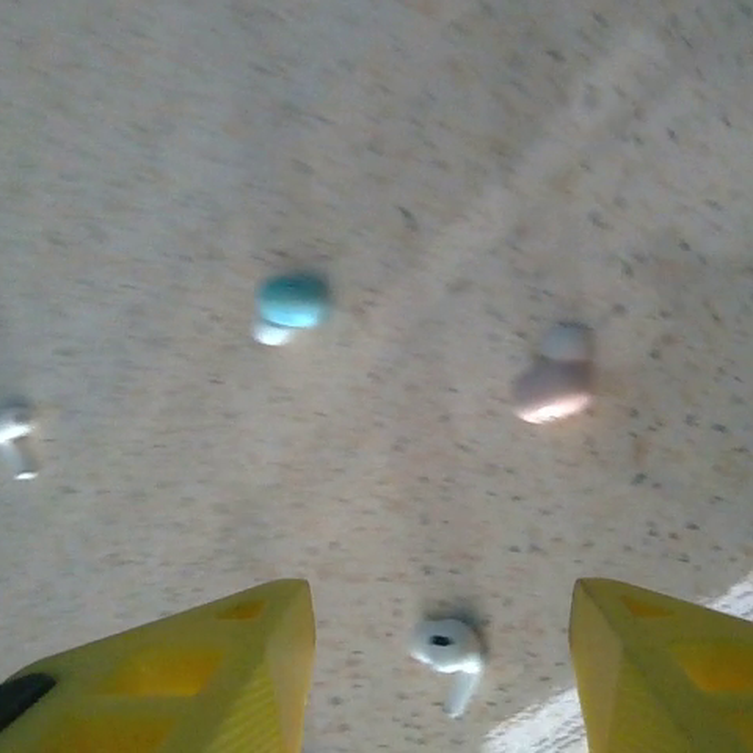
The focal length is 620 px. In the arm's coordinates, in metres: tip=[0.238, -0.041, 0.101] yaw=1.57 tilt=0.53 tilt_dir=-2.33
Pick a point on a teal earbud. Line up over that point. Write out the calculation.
Teal earbud: pixel (292, 303)
Going straight down, the gripper lands at: (561, 474)
Offset right in the image ~ -0.078 m
Offset up in the image ~ 0.050 m
Image right, in the arm's axes = (cos(yaw), sin(yaw)) = (cos(1.57), sin(1.57)) = (0.001, 1.000)
Image up, in the arm's axes = (-sin(yaw), cos(yaw)) = (-1.000, 0.001)
Move = offset right * image right + offset up * image up = -0.078 * (0.001, 1.000) + 0.050 * (-1.000, 0.001) = (-0.050, -0.078) m
Target = tip + move = (0.238, -0.041) + (-0.050, -0.078) = (0.188, -0.119) m
Distance to move = sqrt((-0.050)**2 + (-0.078)**2) = 0.093 m
Lined up to begin with (within 0.02 m)? 0.093 >= 0.02, so no
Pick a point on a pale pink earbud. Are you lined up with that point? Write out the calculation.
Pale pink earbud: pixel (556, 385)
Going straight down, the gripper lands at: (561, 474)
Offset right in the image ~ -0.002 m
Offset up in the image ~ 0.026 m
Image right, in the arm's axes = (cos(yaw), sin(yaw)) = (cos(1.57), sin(1.57)) = (0.001, 1.000)
Image up, in the arm's axes = (-sin(yaw), cos(yaw)) = (-1.000, 0.001)
Move = offset right * image right + offset up * image up = -0.002 * (0.001, 1.000) + 0.026 * (-1.000, 0.001) = (-0.026, -0.002) m
Target = tip + move = (0.238, -0.041) + (-0.026, -0.002) = (0.212, -0.043) m
Distance to move = sqrt((-0.026)**2 + (-0.002)**2) = 0.026 m
Lined up (within 0.02 m)? 0.026 >= 0.02, so no
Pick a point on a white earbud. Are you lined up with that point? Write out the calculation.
White earbud: pixel (446, 643)
Going straight down, the gripper lands at: (561, 474)
Offset right in the image ~ -0.036 m
Offset up in the image ~ -0.057 m
Image right, in the arm's axes = (cos(yaw), sin(yaw)) = (cos(1.57), sin(1.57)) = (0.001, 1.000)
Image up, in the arm's axes = (-sin(yaw), cos(yaw)) = (-1.000, 0.001)
Move = offset right * image right + offset up * image up = -0.036 * (0.001, 1.000) + (-0.057) * (-1.000, 0.001) = (0.057, -0.036) m
Target = tip + move = (0.238, -0.041) + (0.057, -0.036) = (0.295, -0.077) m
Distance to move = sqrt(0.057**2 + (-0.036)**2) = 0.067 m
Lined up (within 0.02 m)? 0.067 >= 0.02, so no
